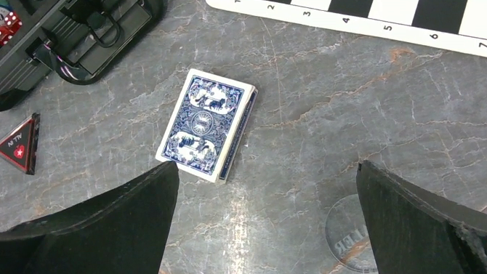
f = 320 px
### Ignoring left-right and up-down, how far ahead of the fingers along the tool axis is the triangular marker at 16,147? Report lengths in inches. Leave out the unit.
4.8

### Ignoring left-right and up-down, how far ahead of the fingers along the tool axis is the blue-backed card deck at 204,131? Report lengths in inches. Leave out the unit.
3.6

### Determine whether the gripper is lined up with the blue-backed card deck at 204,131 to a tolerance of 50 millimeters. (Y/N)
N.

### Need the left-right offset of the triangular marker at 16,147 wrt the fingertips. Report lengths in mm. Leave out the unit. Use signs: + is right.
-280

